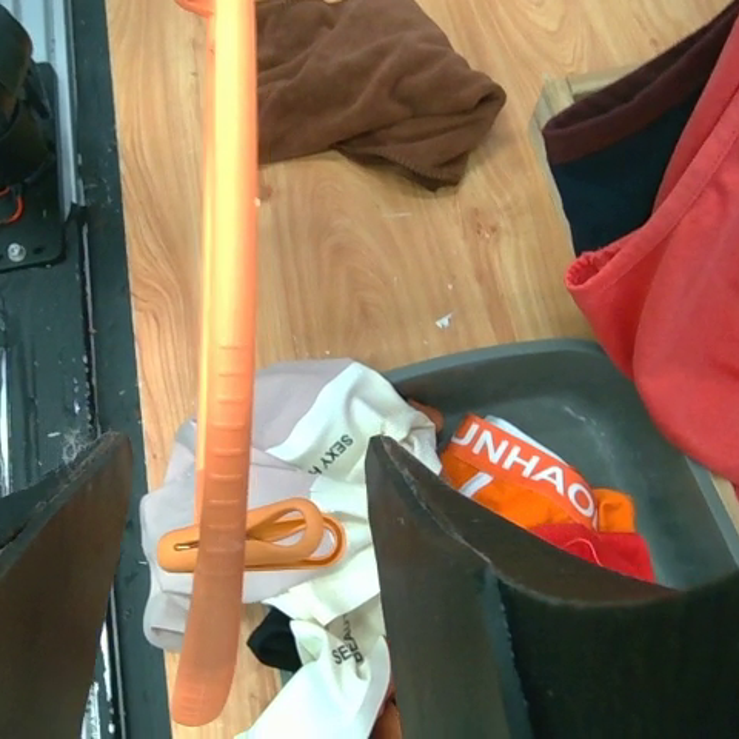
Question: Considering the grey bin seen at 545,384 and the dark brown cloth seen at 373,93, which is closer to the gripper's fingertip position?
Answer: the grey bin

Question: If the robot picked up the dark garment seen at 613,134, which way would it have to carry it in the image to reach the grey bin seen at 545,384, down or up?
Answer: down

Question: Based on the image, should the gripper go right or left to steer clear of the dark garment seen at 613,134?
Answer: left

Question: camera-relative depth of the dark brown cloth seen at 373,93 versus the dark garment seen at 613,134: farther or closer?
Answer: farther

